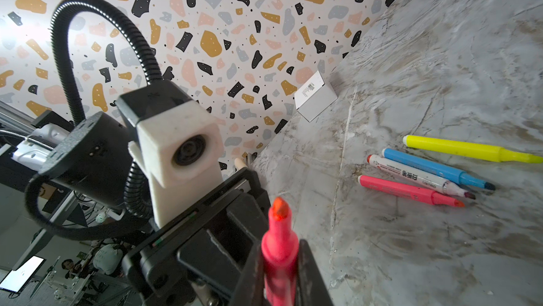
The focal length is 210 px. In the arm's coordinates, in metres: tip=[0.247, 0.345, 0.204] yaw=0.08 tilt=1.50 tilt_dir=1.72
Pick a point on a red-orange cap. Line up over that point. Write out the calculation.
Red-orange cap: pixel (281, 209)
Spot straight below the gripper: below the picture
Gap right in the picture ≈ 0.024 m
Gap up in the picture ≈ -0.006 m (measured in the arm's xy plane; from this camera angle, the point appears above the landing spot)
Picture right, in the arm's axes = (cos(yaw), sin(yaw)) = (cos(0.08), sin(0.08)) = (0.997, 0.080)
Picture up, in the arm's axes = (-sin(yaw), cos(yaw)) = (-0.080, 0.997)
Move = gap right · picture right + gap up · picture up = 0.024 · (0.997, 0.080) + (-0.006) · (-0.080, 0.997) = (0.024, -0.004) m
New position = tip + move = (0.247, 0.345) + (0.024, -0.004) = (0.271, 0.341) m
Distance to move = √(0.024² + (-0.004)²) = 0.024 m
Lined up before the move (within 0.02 m)? 0.024 ≥ 0.02, so no
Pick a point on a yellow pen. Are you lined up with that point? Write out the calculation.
Yellow pen: pixel (490, 153)
Spot straight below the gripper: below the picture
Gap right in the picture ≈ 0.127 m
Gap up in the picture ≈ 0.111 m
Picture right, in the arm's axes = (cos(yaw), sin(yaw)) = (cos(0.08), sin(0.08)) = (0.997, 0.080)
Picture up, in the arm's axes = (-sin(yaw), cos(yaw)) = (-0.080, 0.997)
Move = gap right · picture right + gap up · picture up = 0.127 · (0.997, 0.080) + 0.111 · (-0.080, 0.997) = (0.118, 0.121) m
New position = tip + move = (0.247, 0.345) + (0.118, 0.121) = (0.365, 0.466) m
Distance to move = √(0.118² + 0.121²) = 0.169 m
Lined up (within 0.02 m)? 0.169 ≥ 0.02, so no
